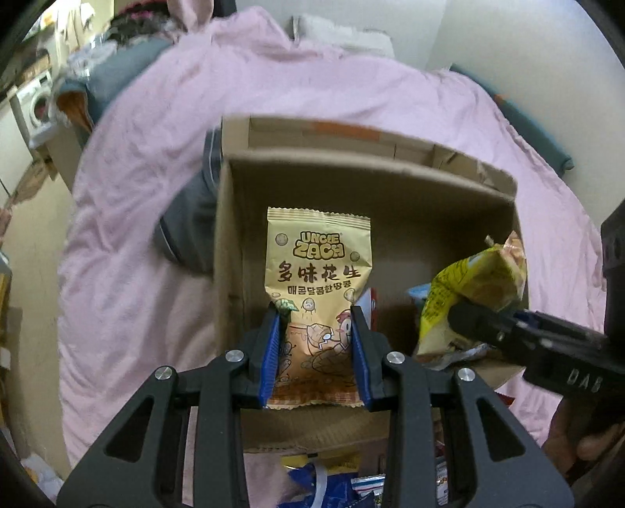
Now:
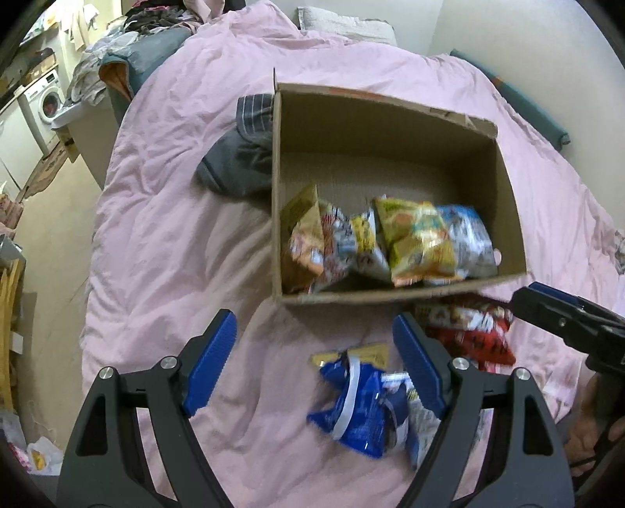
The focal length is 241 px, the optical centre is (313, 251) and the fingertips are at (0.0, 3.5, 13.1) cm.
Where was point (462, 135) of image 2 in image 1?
[475, 197]
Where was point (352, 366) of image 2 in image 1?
[318, 475]
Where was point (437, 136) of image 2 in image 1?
[443, 199]
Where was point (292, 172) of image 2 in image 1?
[257, 248]
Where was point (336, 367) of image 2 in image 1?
[303, 475]
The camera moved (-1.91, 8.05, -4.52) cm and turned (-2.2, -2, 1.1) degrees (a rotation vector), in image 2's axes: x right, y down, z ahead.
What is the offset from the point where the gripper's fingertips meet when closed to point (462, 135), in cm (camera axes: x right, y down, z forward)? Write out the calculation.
Match in image 1: (475, 197)
Lens distortion: too large to triangulate
Depth ≈ 22.6 cm
Right of the camera ≈ 18.0 cm
Down from the camera ≈ -14.0 cm
Offset = (right, down, depth) - fingertips = (18.0, -14.0, 22.6) - (0.0, 3.5, 13.1) = (18.0, -17.5, 9.5) cm
Would the fingertips close on that exact spot? no
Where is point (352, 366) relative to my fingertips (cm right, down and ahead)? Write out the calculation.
Match in image 1: (318, 475)
Lens distortion: too large to triangulate
Depth ≈ 17.5 cm
Right of the camera ≈ 3.0 cm
Down from the camera ≈ 9.2 cm
Offset = (right, down, depth) - fingertips = (3.0, 9.2, 17.5) - (0.0, 3.5, 13.1) = (3.0, 5.7, 4.4) cm
Would the fingertips close on that exact spot? no
